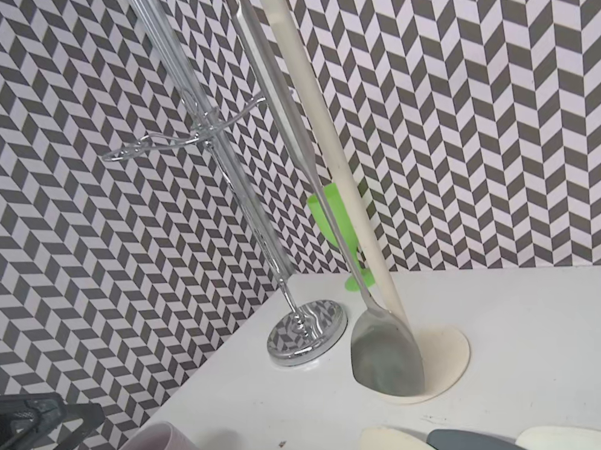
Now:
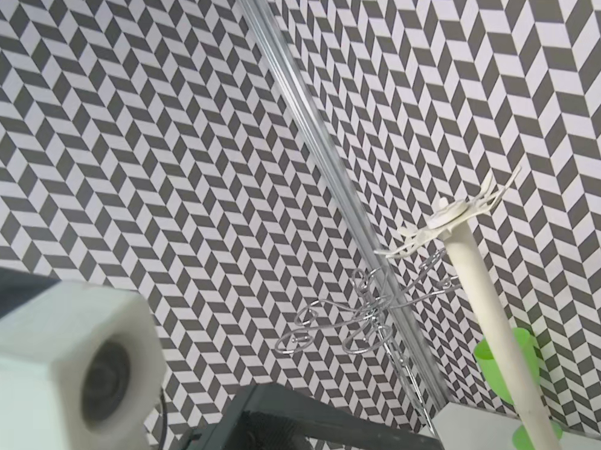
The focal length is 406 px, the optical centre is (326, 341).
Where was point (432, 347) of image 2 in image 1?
[273, 221]
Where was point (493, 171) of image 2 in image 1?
[311, 19]
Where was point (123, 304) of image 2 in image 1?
moved
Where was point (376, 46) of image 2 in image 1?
out of view
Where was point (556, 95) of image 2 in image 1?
out of view
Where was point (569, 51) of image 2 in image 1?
out of view
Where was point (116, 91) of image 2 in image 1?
out of view
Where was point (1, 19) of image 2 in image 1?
out of view
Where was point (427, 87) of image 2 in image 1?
out of view
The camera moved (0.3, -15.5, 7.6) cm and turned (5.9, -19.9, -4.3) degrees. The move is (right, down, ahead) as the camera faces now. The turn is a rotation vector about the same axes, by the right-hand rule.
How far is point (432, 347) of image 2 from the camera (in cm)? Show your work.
In image 1: (273, 221)
Lens distortion: small, but non-square pixels can throw off triangulation
Depth ≈ 79.4 cm
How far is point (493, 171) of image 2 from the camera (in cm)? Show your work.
In image 1: (311, 19)
Lens distortion: small, but non-square pixels can throw off triangulation
Depth ≈ 48.4 cm
